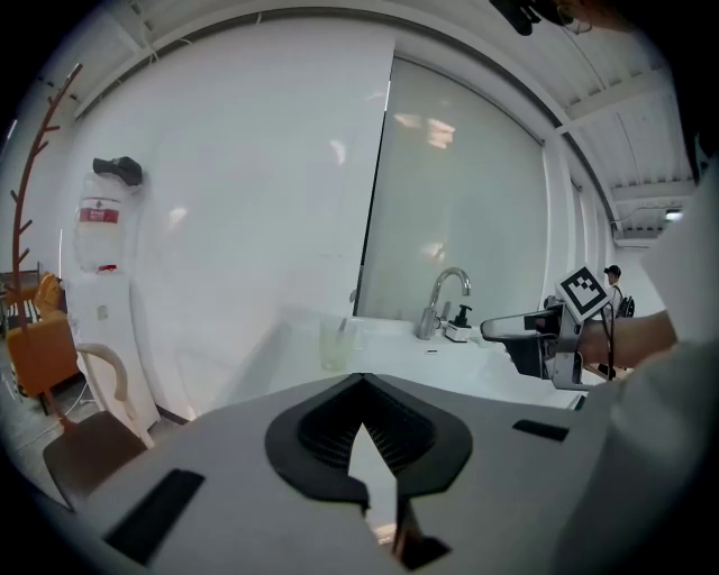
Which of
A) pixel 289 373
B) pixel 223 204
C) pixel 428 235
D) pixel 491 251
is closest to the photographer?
pixel 289 373

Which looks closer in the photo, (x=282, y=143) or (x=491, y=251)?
(x=282, y=143)

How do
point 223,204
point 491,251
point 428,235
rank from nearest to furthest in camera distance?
point 223,204 → point 428,235 → point 491,251

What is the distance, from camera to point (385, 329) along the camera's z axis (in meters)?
0.58

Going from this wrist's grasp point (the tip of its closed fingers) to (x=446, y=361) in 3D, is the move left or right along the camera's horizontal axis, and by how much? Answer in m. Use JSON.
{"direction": "right", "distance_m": 0.298}

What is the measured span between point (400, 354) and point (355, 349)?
0.470 ft

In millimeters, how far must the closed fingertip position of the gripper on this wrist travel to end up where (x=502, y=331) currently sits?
228

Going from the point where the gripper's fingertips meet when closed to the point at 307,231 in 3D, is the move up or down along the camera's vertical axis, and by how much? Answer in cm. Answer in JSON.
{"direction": "up", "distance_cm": 23.6}

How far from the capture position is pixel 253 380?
248 mm

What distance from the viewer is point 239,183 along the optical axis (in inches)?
18.35

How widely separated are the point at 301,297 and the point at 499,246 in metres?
1.10

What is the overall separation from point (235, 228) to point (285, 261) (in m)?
0.22

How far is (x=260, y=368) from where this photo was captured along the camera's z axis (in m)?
0.28

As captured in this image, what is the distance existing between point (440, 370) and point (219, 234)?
35.95 inches

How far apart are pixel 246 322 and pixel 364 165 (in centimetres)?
69.5

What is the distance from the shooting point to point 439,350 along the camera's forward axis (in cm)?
53.6

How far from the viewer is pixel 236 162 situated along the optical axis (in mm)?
451

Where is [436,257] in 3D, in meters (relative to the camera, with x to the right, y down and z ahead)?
(0.364, -0.144, 0.766)

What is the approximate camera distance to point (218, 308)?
0.51 metres

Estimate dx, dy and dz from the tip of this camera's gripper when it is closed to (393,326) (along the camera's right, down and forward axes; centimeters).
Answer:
(11.3, 8.8, 49.2)

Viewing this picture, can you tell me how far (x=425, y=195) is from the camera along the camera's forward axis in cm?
72.5

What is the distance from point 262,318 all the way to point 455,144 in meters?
1.30

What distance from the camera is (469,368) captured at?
0.56 meters

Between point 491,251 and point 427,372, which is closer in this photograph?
point 427,372

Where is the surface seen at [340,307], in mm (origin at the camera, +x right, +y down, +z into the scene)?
(-66, 67, 570)

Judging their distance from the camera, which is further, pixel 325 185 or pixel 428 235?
pixel 428 235

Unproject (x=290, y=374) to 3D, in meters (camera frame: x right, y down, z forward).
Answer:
(-0.137, 0.171, 0.297)
